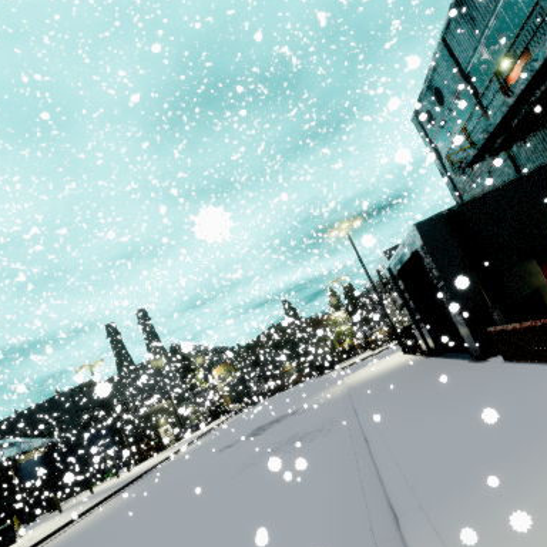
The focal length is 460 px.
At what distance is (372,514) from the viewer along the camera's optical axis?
6628 mm

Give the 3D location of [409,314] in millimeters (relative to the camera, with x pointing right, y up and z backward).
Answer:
(6810, -2086, -22455)

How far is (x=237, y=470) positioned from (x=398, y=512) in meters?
11.8

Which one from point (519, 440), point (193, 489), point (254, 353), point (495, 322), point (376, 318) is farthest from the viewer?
point (254, 353)

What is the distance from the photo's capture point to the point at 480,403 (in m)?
9.28

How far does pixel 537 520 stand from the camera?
165 inches

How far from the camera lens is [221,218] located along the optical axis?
1.96m

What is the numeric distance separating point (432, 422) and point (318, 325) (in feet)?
216

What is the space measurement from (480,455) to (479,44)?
70.9 ft

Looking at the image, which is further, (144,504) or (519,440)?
(144,504)

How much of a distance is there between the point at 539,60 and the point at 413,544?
14473 millimetres

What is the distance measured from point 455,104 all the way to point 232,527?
84.8 ft

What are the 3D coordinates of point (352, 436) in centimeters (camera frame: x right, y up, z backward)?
(228, -470, -1279)

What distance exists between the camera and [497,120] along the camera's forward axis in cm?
1717

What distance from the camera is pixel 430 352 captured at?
72.1 ft

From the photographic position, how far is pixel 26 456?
158ft

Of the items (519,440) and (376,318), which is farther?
(376,318)

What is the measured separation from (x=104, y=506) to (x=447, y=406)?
21.4 metres

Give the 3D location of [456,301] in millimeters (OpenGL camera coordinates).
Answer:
(5936, -937, -14530)

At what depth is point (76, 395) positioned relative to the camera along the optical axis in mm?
51098

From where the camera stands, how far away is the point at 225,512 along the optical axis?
36.7 feet

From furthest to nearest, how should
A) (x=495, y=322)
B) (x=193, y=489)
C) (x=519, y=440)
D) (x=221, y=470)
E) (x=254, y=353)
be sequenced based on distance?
(x=254, y=353) → (x=221, y=470) → (x=193, y=489) → (x=495, y=322) → (x=519, y=440)

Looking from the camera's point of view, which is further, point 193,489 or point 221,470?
point 221,470
